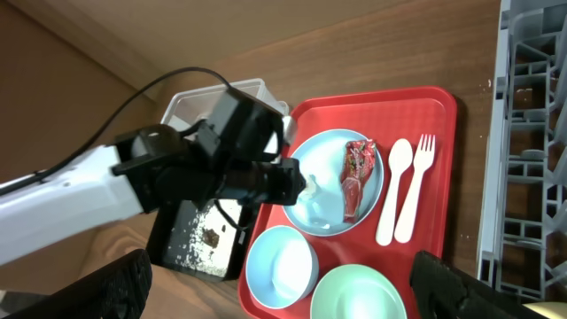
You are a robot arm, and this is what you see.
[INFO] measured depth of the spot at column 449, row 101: 41.4 cm.
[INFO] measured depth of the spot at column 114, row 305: 7.6 cm.
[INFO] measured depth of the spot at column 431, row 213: 38.0 cm.
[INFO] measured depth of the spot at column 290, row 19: 67.3 cm.
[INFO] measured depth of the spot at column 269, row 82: 70.2 cm.
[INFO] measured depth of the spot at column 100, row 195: 24.6 cm.
